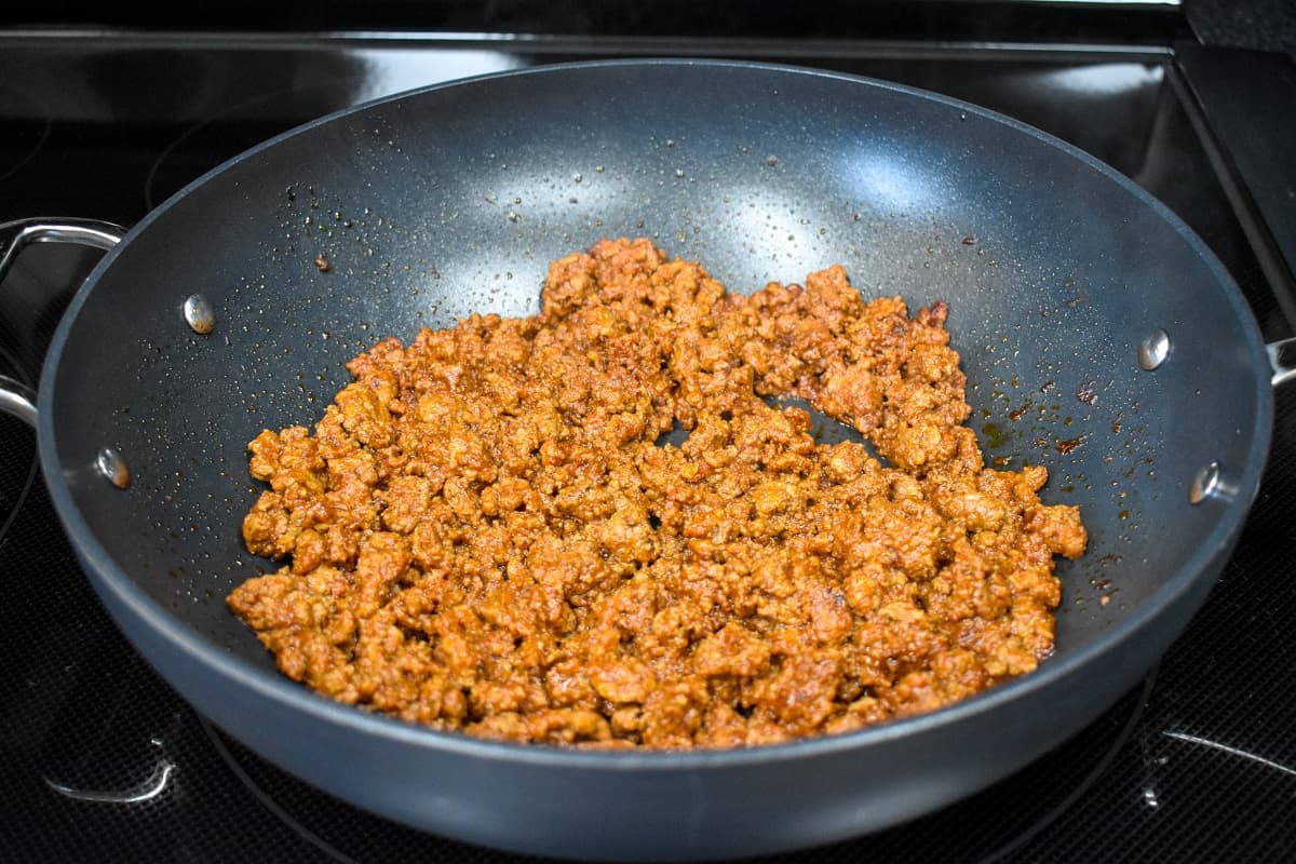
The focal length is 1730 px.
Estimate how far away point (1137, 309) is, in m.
0.532
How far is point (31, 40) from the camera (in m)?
0.686
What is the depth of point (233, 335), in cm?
55.0
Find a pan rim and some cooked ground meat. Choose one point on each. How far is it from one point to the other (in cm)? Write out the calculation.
Pan rim: pixel (572, 755), depth ≈ 38.5 cm
Cooked ground meat: pixel (644, 538), depth ≈ 51.6 cm
Offset across the image ≈ 4.3 cm
Depth offset = 51.6 - 38.5 = 13.1 cm
Straight-line distance = sqrt(offset across the image^2 + depth offset^2) = sqrt(4.3^2 + 13.1^2) = 13.8 cm
